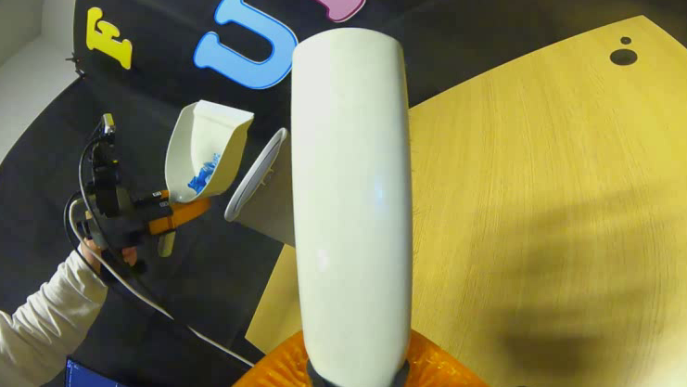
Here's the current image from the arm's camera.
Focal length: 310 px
Input: does the broom at column 352, row 216 sit further than 200mm away from the lens
Output: No
Input: Find the distance between point column 348, row 154 and the camera. Reply in plain English.
Output: Looks like 83mm.
Input: what is distance of point column 310, row 376 to the camera
Reply in plain English.
Output: Its depth is about 85mm.
